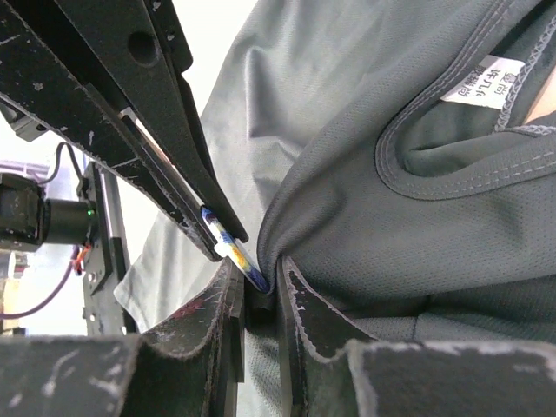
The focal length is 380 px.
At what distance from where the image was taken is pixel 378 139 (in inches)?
6.43

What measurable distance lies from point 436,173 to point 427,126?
1.17 inches

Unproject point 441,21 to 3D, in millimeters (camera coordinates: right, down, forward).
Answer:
(78, -89, 180)

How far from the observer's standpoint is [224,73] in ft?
1.058

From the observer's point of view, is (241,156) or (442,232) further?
(241,156)

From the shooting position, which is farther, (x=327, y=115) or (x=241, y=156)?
(x=241, y=156)

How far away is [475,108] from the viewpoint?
165 millimetres

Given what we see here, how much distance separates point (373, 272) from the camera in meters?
0.138

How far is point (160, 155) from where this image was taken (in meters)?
0.120

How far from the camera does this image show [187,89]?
0.136 meters

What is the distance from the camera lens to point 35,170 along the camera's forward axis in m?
0.766

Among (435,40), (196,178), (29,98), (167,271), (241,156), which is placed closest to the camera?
(29,98)

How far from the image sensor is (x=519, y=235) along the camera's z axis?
0.117m

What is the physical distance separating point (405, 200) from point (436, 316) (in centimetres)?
4.5

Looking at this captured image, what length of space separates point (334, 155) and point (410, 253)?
0.159ft

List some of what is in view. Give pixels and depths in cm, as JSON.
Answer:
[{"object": "shirt", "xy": [425, 242], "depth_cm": 13.7}, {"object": "neck label", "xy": [487, 80], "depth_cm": 16.1}]

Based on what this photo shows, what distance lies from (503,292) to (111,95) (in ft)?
0.475

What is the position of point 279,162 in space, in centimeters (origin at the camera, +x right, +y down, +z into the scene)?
(0.1, -3.1, 24.9)
